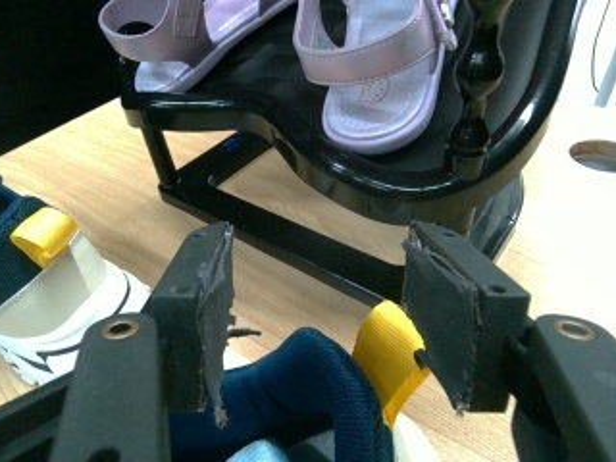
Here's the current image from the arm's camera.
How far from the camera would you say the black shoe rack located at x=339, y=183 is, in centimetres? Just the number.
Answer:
19.1
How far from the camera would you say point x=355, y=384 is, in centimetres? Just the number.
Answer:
11.5
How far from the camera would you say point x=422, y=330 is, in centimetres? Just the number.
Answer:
11.0
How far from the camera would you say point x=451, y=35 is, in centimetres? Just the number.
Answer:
16.7
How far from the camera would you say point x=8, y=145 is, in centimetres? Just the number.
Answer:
104.9
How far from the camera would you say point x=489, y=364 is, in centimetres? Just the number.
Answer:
7.6
